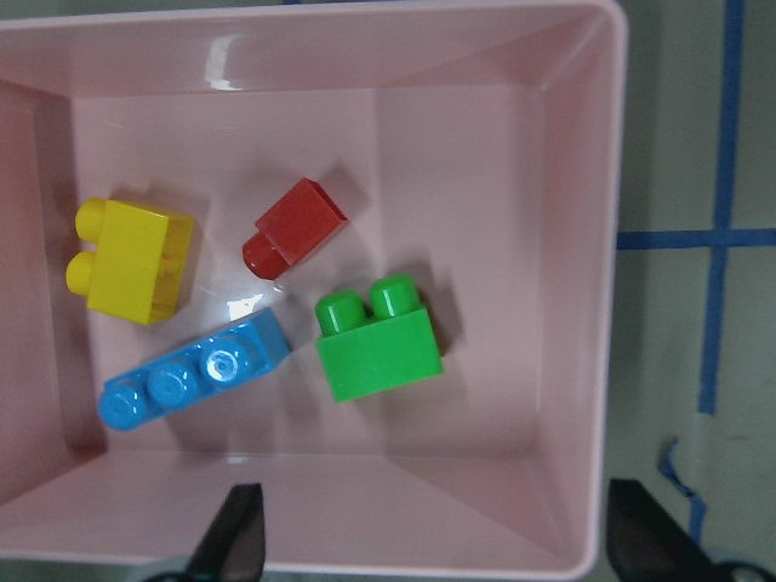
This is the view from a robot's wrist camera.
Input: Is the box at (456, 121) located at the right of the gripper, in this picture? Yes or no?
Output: Yes
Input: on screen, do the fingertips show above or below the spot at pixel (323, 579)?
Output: Above
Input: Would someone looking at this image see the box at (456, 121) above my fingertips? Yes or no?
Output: Yes
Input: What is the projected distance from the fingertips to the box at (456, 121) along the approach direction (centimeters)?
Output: 17.6 cm
